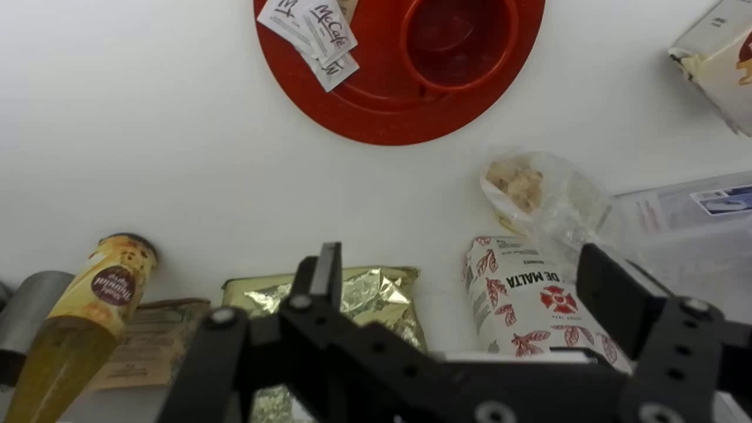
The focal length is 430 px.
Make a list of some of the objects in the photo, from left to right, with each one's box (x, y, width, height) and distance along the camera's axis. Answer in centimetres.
- metal cylinder: [0, 271, 73, 116], 58.3 cm
- yellow sauce bottle: [5, 234, 151, 189], 47.1 cm
- gold foil package: [223, 266, 202, 157], 60.4 cm
- red plastic plate: [257, 0, 288, 146], 45.6 cm
- white sugar packet: [297, 0, 60, 67], 40.9 cm
- white sugar packet: [298, 51, 61, 41], 43.3 cm
- red cup: [398, 0, 121, 93], 42.6 cm
- white red paper bag: [463, 237, 167, 135], 49.9 cm
- clear plastic bag: [481, 149, 153, 134], 51.9 cm
- white carton: [669, 0, 83, 136], 37.8 cm

